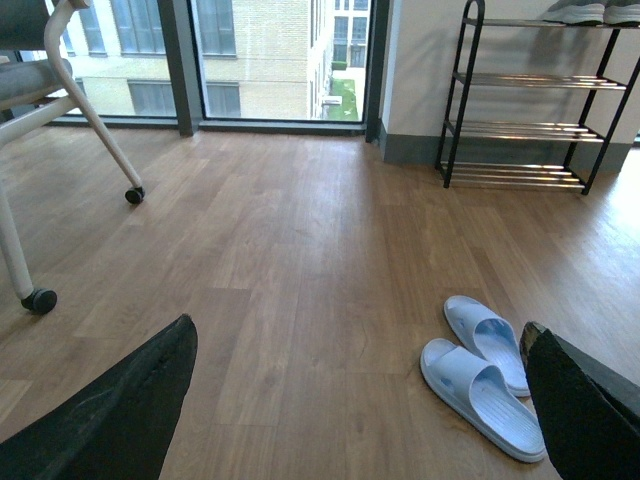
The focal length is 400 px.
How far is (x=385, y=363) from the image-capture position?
715mm

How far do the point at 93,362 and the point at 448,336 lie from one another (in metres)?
0.652

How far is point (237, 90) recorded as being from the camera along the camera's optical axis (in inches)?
75.06

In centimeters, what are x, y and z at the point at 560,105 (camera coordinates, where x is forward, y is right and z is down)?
(137.7, 83.9, -48.7)

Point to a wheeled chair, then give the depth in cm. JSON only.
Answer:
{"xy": [61, 61], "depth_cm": 86.2}

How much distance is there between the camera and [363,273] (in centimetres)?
93.0

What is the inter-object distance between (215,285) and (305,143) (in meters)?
0.966

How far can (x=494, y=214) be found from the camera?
3.837 feet

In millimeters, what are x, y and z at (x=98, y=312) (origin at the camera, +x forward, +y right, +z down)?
(806, -450, 137)

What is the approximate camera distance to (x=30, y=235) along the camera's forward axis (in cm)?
104.9

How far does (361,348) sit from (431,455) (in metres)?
0.218

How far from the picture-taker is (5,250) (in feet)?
2.463

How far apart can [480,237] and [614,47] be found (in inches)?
30.84

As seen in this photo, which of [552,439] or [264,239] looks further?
[264,239]

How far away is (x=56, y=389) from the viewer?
64.9 centimetres

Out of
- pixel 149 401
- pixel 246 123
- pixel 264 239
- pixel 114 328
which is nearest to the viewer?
pixel 149 401

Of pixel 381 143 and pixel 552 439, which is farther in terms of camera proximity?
pixel 381 143

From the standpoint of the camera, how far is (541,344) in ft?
0.293
